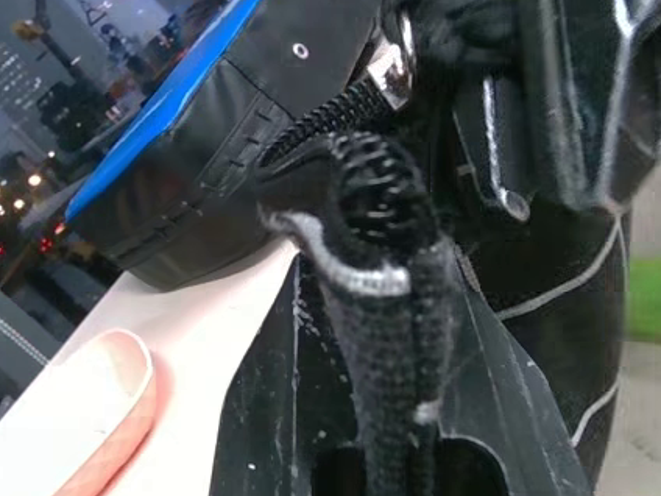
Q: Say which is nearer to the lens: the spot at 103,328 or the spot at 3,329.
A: the spot at 103,328
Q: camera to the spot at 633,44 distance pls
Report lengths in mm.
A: 63 mm
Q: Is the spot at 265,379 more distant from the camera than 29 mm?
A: yes
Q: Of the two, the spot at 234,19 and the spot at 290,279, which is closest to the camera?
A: the spot at 290,279
